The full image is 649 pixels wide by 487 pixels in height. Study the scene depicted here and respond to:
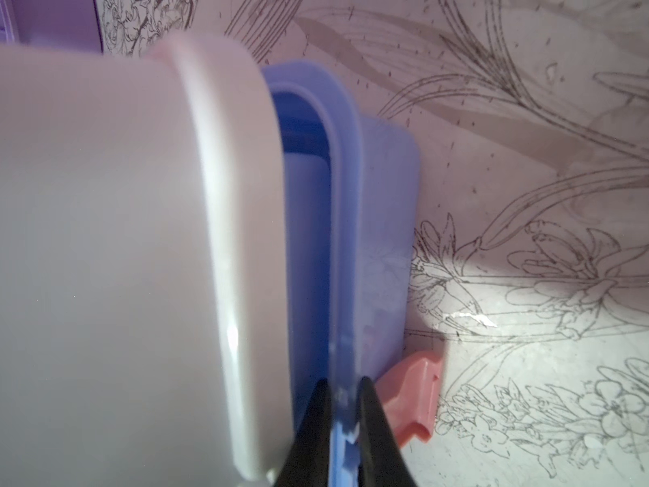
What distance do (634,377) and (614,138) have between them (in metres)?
0.082

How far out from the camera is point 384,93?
0.131 metres

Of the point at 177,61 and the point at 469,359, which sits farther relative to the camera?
the point at 469,359

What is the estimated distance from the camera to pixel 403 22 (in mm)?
119

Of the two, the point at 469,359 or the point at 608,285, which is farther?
the point at 469,359

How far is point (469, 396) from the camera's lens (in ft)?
0.448

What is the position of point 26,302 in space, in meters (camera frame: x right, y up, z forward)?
(-0.048, -0.009, 0.048)

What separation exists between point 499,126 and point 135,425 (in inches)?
5.61

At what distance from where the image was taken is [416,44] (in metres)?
0.117

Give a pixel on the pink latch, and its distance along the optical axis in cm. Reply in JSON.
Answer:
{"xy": [412, 387], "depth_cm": 12.6}

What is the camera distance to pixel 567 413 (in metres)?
0.111

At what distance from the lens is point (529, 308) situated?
11.1cm

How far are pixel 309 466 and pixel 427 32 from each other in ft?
0.488

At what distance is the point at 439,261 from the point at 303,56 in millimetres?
131

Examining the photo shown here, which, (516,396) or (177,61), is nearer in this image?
(177,61)

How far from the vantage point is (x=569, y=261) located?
9.9cm

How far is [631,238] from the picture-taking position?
0.286ft

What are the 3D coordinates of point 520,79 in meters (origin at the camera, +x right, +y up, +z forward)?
(0.074, 0.058, 0.097)
